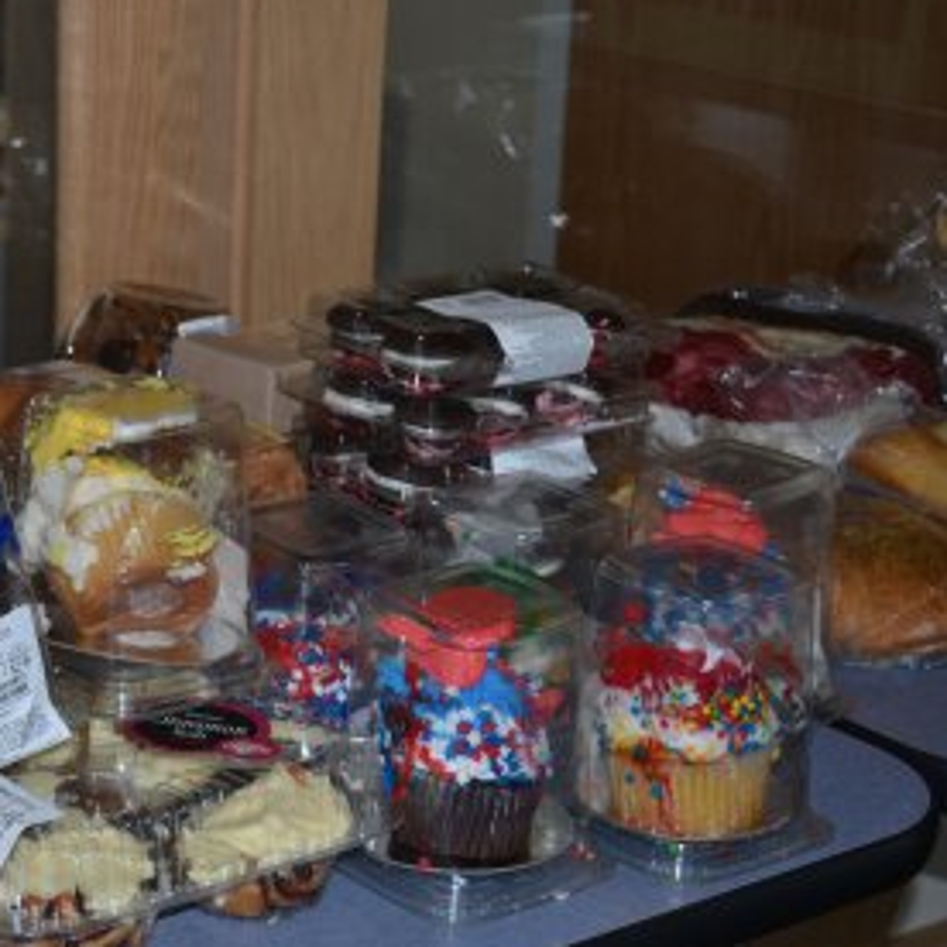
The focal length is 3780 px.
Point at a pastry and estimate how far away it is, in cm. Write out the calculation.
Pixel: (691, 694)
Edge pixels: (684, 838), (701, 543)
Span in pixels = sqrt((701 - 684)**2 + (838 - 543)**2) = 295 px
Physical span ~ 11.0 cm
Depth = focal length * physical span / span in pixels = 3780 * 11.0 / 295 = 140.9 cm
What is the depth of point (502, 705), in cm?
137.5
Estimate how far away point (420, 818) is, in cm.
138.6
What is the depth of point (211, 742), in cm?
139.5
